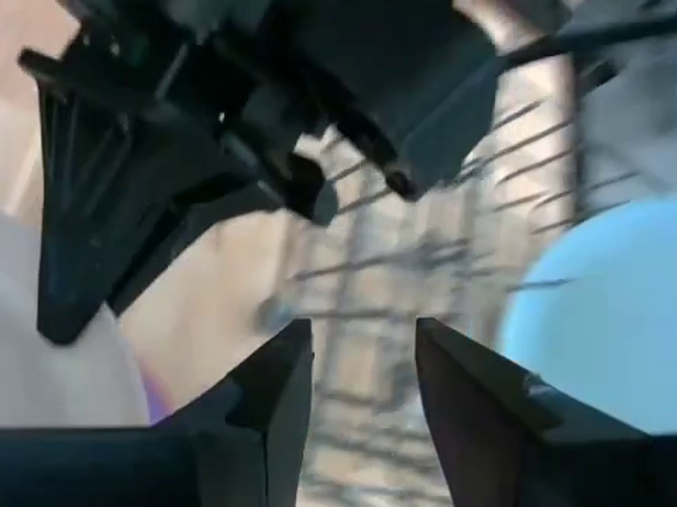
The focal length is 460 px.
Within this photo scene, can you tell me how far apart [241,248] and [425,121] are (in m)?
0.24

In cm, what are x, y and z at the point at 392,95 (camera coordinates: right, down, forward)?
(1.4, -4.1, 12.0)

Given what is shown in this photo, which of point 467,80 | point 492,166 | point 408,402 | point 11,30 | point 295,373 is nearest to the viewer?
point 295,373

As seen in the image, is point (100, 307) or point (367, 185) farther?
point (367, 185)

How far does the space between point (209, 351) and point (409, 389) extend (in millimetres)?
177

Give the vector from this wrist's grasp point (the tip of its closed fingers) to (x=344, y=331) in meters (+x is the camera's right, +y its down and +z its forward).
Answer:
(-0.001, 0.044, 0.257)

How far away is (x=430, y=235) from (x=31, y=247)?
35.0cm

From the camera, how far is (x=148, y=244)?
0.463ft

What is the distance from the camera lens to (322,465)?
0.34 m

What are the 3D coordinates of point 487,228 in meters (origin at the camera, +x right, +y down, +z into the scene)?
(0.154, -0.026, 0.481)

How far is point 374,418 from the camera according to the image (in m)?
0.36

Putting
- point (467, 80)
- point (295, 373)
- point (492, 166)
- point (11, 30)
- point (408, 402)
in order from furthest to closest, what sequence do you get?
point (492, 166) > point (408, 402) > point (11, 30) > point (467, 80) > point (295, 373)

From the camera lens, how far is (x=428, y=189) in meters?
0.14

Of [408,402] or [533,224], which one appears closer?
[408,402]

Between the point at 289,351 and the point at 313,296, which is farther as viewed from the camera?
the point at 313,296

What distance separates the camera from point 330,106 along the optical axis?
0.14 m

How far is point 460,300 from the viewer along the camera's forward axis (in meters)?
0.44

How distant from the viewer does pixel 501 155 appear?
20.35 inches

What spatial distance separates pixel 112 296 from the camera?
0.449ft

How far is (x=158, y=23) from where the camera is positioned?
4.45 inches

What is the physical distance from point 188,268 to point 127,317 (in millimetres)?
51

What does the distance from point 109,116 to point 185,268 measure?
197mm

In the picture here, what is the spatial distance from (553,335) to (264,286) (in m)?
0.24

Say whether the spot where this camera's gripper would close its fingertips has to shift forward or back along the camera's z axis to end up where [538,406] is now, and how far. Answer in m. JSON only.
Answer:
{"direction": "back", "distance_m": 0.044}

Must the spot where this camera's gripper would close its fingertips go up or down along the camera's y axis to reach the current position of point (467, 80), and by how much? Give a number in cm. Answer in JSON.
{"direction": "up", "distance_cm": 6.4}

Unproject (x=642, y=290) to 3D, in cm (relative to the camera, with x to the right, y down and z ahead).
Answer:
(23.8, 2.9, 36.6)

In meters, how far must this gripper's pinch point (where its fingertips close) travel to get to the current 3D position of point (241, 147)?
0.07
